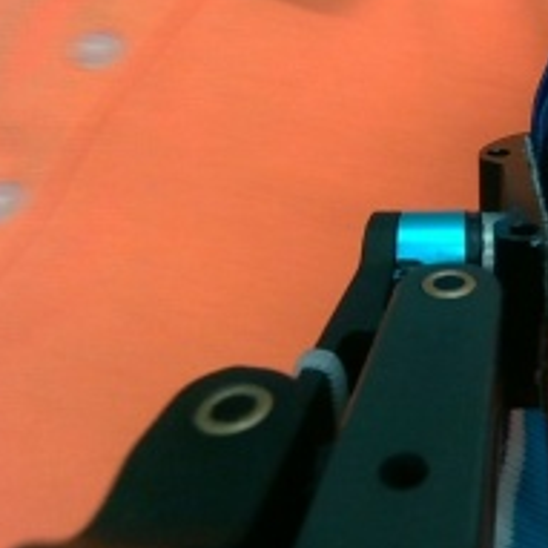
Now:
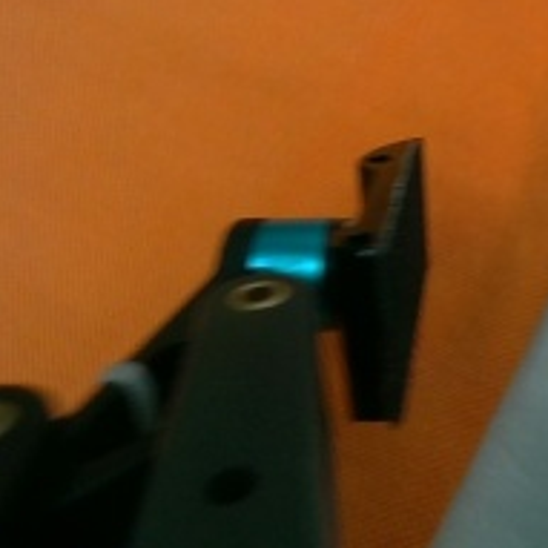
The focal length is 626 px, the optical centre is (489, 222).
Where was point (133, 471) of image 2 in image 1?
on the gripper
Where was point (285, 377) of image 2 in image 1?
on the gripper
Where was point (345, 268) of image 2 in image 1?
on the gripper
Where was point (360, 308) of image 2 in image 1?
on the gripper
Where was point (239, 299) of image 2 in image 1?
on the gripper
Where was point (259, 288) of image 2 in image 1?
on the gripper
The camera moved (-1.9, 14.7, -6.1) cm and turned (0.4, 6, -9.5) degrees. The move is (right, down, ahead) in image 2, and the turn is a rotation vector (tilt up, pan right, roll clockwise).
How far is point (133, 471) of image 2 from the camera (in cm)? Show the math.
In image 1: it moves with the camera, so can't triangulate
Estimated depth ≈ 5.9 cm
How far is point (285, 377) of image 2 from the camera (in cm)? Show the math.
In image 1: it moves with the camera, so can't triangulate
Estimated depth ≈ 5.9 cm
